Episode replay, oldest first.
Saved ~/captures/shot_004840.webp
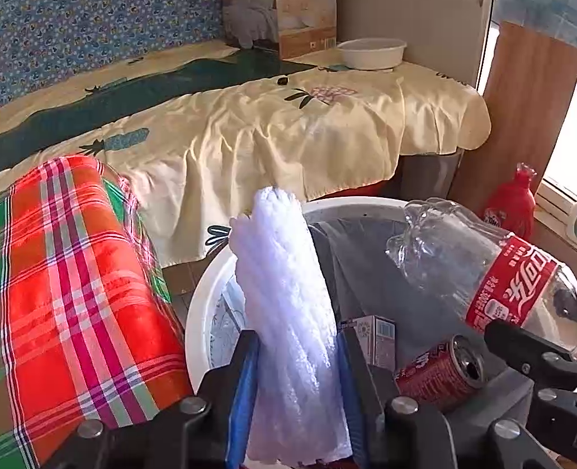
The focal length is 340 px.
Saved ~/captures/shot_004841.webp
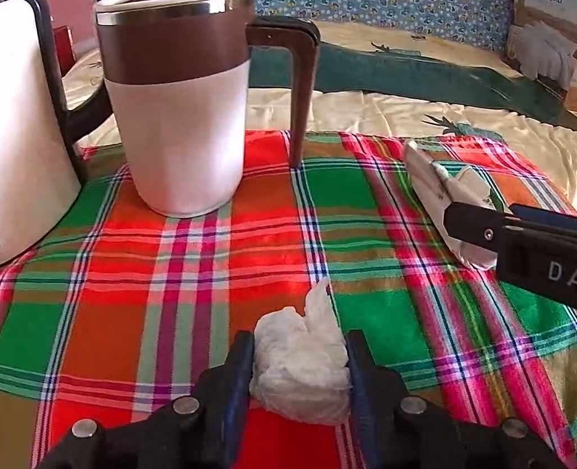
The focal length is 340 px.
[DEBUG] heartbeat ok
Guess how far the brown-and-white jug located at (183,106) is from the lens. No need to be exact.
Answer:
15 cm
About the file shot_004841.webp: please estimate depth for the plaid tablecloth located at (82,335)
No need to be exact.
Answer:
14 cm
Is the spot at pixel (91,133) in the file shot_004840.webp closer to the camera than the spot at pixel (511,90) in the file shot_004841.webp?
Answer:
yes
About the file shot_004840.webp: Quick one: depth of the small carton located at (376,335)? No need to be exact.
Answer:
30 cm
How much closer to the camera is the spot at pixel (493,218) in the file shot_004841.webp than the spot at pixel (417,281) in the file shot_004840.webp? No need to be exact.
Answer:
5 cm
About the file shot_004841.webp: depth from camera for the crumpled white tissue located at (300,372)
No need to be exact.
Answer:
9 cm
